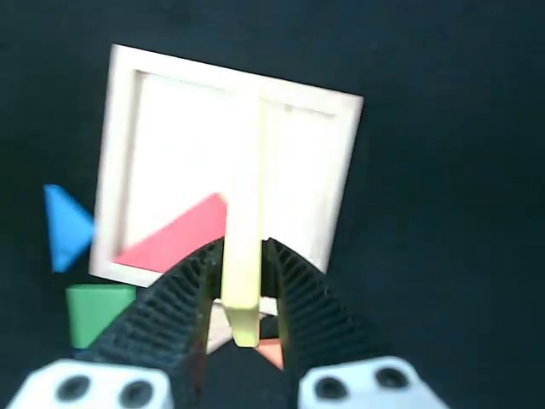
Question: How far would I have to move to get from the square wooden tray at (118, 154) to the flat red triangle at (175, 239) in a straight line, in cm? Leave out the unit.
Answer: 5.3

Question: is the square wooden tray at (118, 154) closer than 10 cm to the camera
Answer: no

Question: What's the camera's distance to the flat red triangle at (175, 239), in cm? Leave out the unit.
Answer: 20.6

